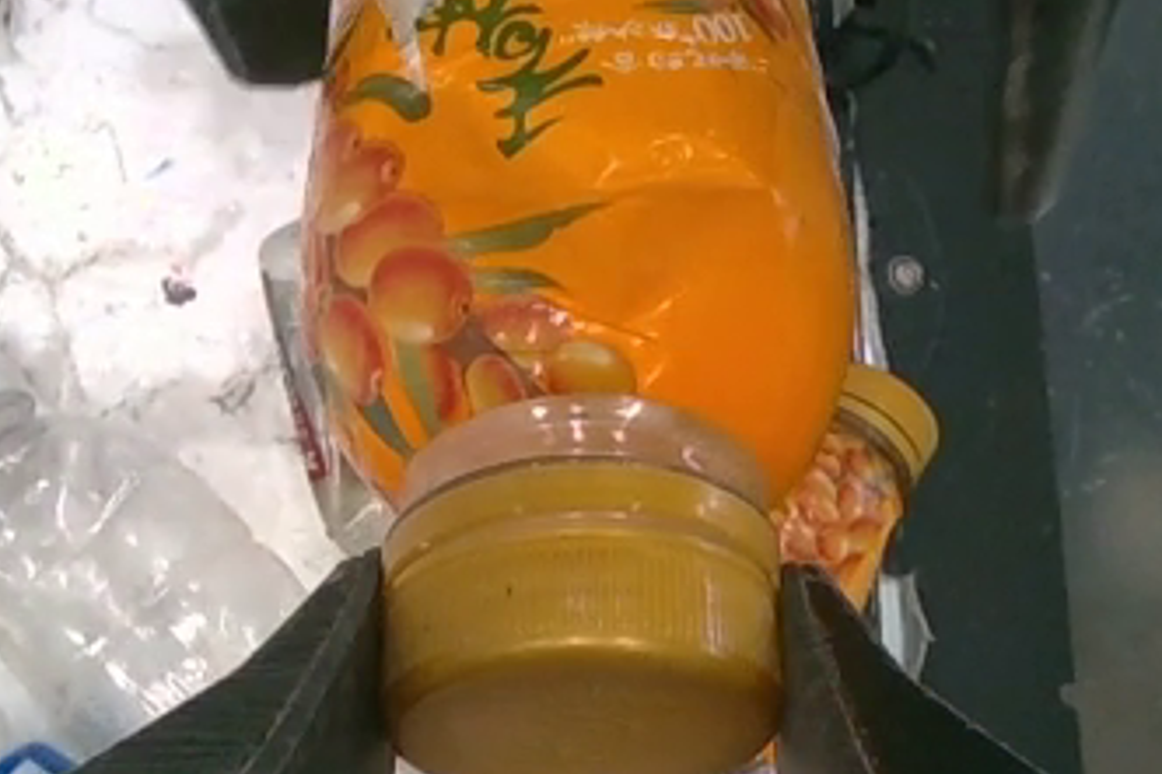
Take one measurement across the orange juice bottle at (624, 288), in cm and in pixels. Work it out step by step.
Real span: about 5.8 cm
Endpoints: (306, 288), (852, 288)
Span in the image = 852 - 306 = 546 px
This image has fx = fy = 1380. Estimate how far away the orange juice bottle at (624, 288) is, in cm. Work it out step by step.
Depth = focal length * real span / span in the image = 1380 * 5.8 / 546 = 14.7 cm
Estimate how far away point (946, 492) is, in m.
0.423
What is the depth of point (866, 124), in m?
0.443
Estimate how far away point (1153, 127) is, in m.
0.470
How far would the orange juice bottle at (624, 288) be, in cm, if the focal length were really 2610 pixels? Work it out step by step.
Depth = focal length * real span / span in the image = 2610 * 5.8 / 546 = 27.7 cm
